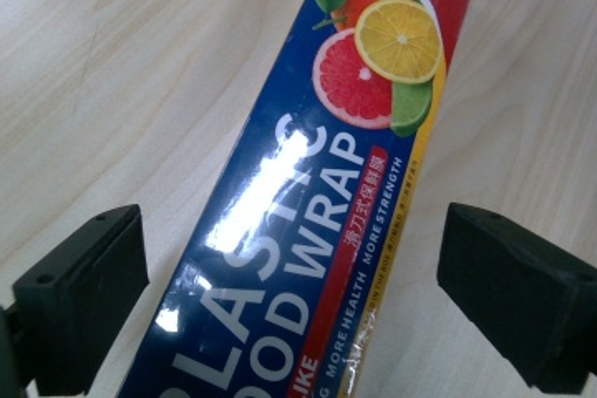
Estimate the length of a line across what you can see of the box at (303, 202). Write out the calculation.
Actual size ~ 4.8 cm
Edge pixels: (226, 169), (396, 243)
Size in pixels = sqrt((396 - 226)**2 + (243 - 169)**2) = 185 px
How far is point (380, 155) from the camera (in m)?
0.10
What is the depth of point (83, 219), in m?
0.13
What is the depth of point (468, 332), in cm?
14.4
